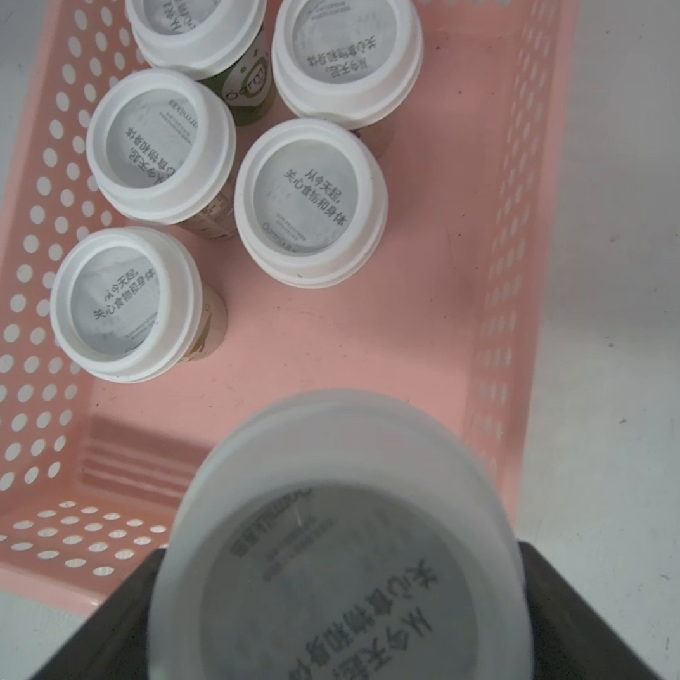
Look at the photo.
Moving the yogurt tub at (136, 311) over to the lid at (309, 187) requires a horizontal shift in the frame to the right.
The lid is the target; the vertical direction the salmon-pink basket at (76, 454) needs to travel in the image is up.
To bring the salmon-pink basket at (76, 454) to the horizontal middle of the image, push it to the right.
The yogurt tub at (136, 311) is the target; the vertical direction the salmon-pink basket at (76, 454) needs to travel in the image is up.
